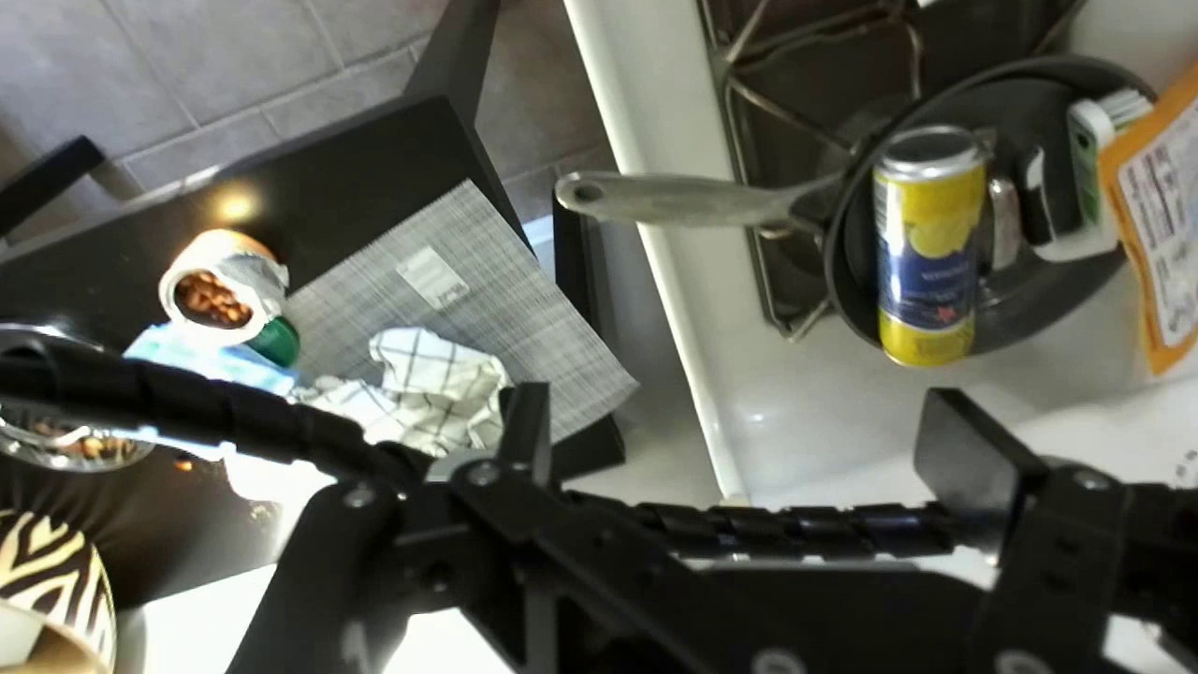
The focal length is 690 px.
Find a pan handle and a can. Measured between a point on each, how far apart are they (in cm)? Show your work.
Pan handle: at (650, 199), depth ≈ 35.1 cm
Can: at (929, 171), depth ≈ 36.0 cm
Difference across the image ≈ 14.7 cm
Depth difference = 36.0 - 35.1 = 0.9 cm
Total distance = sqrt(difference across the image^2 + depth difference^2) = sqrt(14.7^2 + 0.9^2) = 14.7 cm
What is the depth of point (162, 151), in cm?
134.5
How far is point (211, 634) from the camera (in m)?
0.916
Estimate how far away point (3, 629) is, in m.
0.791
